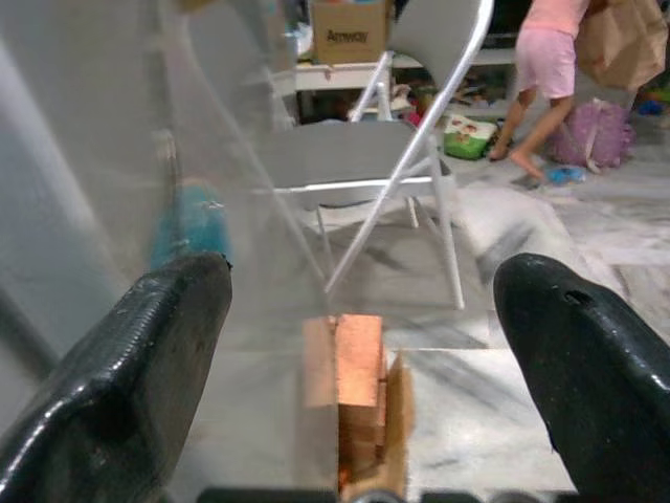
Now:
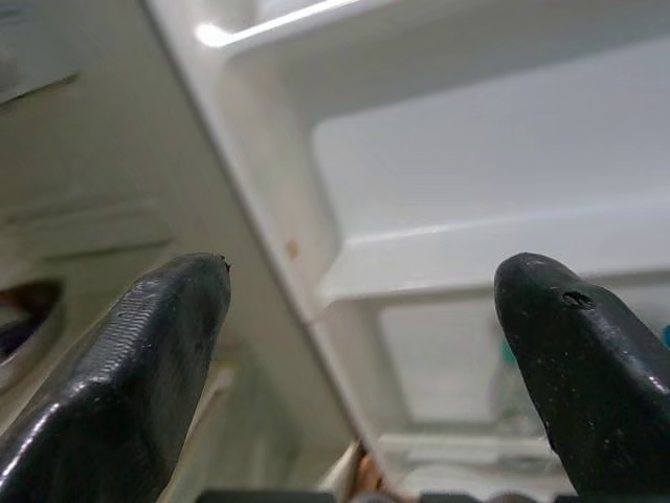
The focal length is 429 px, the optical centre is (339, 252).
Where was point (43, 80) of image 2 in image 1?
out of view
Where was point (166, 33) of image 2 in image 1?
out of view
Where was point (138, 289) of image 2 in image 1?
on the gripper
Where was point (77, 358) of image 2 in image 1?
on the gripper
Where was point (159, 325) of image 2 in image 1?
on the gripper
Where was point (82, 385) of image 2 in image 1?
on the gripper
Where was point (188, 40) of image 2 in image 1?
out of view
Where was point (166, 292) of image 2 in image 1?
on the gripper
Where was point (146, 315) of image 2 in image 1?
on the gripper
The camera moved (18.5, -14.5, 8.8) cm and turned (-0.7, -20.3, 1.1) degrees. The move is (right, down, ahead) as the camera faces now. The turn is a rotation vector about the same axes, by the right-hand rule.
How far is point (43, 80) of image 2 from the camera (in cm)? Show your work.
Match in image 1: out of view, so can't triangulate
Depth by eye ≈ 36.7 cm
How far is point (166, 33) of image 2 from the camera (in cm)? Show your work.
Match in image 1: out of view, so can't triangulate
Depth by eye ≈ 35.1 cm
